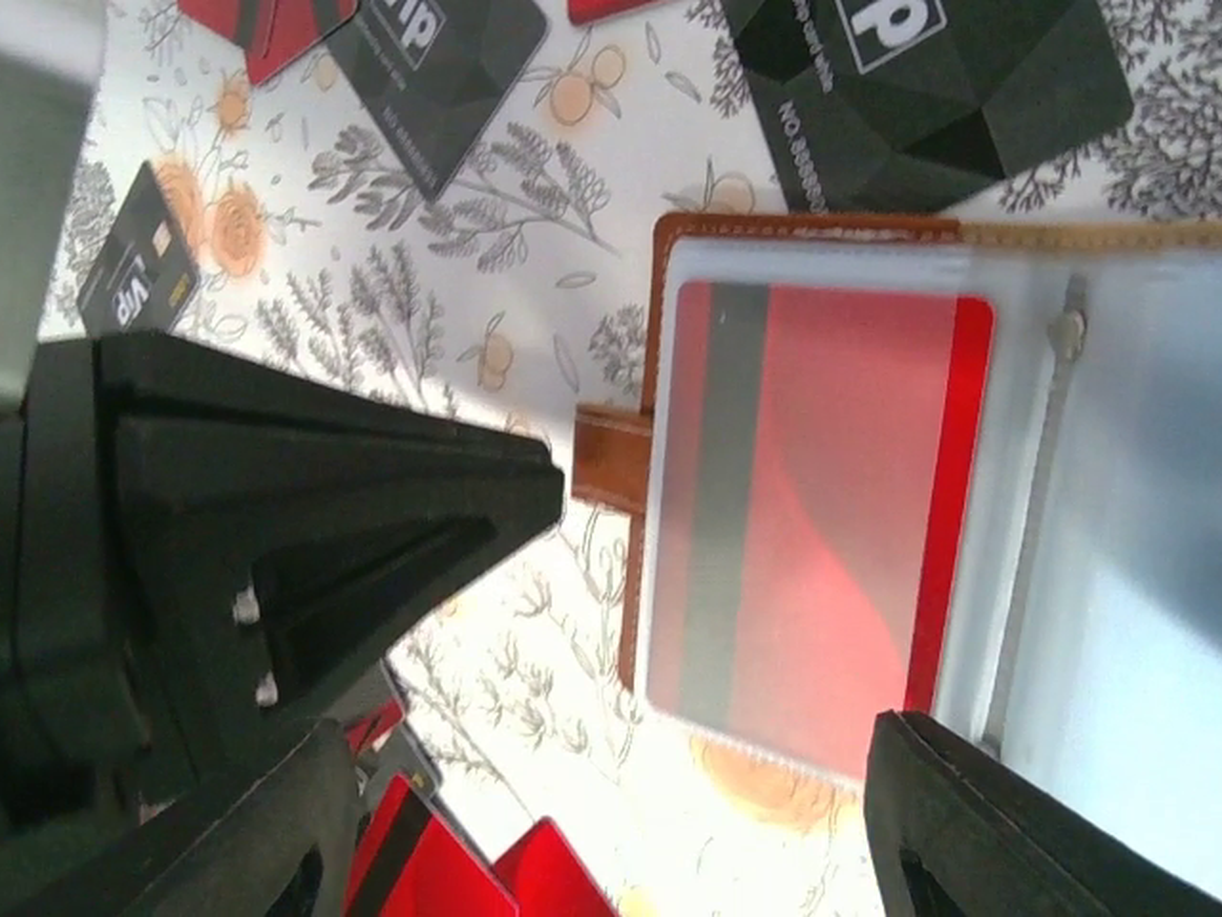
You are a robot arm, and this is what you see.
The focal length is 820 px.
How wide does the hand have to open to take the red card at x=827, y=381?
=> ~0.053 m.
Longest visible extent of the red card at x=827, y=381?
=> ~0.083 m.
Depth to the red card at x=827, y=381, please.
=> ~0.134 m.
